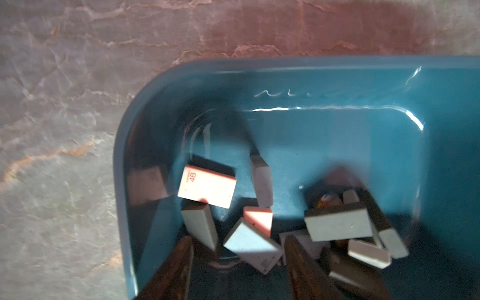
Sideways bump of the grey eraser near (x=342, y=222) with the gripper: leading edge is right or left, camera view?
Right.
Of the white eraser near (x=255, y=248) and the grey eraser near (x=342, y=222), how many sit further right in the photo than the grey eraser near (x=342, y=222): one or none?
None.
